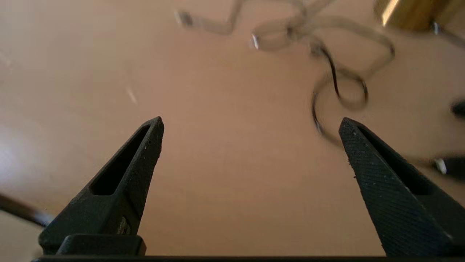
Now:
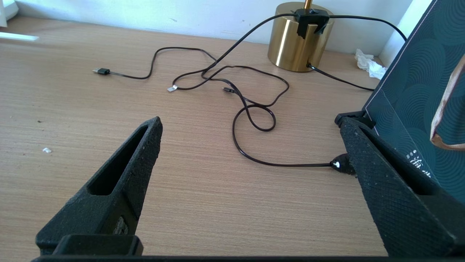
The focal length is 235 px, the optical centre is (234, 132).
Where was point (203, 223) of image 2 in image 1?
[268, 201]
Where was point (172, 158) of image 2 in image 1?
[244, 125]
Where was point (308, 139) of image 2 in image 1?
[408, 126]
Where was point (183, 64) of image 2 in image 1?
[266, 14]
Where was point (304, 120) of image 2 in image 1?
[408, 100]
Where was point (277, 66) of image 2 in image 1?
[386, 20]
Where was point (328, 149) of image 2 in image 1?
[431, 141]
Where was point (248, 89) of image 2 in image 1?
[342, 50]
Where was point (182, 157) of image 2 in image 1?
[255, 126]
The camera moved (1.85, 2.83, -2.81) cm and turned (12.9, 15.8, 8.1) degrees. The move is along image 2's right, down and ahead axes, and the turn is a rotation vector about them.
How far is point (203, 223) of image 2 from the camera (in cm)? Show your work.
In image 1: (268, 201)
Lens distortion: small
Without the rotation = (268, 201) rotated by (-12.9, -15.8, -8.1) degrees = (217, 261)
Shift in y = 261 - 223 = 38 px
Pixels from centre = 261 - 132 = 129 px
Depth = (focal length * move down - pixels from centre * move ahead) / shift = (235 * 2.83 - 129 * (-2.81)) / 38 = (665.05 - (-362.49)) / 38 = 1027.54 / 38 = 27.0 cm
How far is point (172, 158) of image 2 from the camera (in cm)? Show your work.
In image 1: (244, 125)
Lens distortion: small
Without the rotation = (244, 125) rotated by (-12.9, -15.8, -8.1) degrees = (180, 183)
Shift in y = 183 - 158 = 25 px
Pixels from centre = 183 - 132 = 51 px
Depth = (focal length * move down - pixels from centre * move ahead) / shift = (235 * 2.83 - 51 * (-2.81)) / 25 = (665.05 - (-143.31)) / 25 = 808.36 / 25 = 32.3 cm
